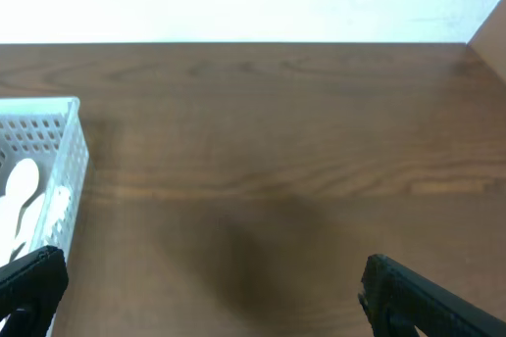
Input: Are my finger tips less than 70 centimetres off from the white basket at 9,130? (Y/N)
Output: Y.
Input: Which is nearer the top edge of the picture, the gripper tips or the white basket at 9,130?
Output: The white basket at 9,130.
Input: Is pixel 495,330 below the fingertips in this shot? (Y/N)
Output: Y.
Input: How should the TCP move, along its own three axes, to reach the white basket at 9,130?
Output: Left by 24.9 centimetres, down by 5.7 centimetres and forward by 29.1 centimetres.
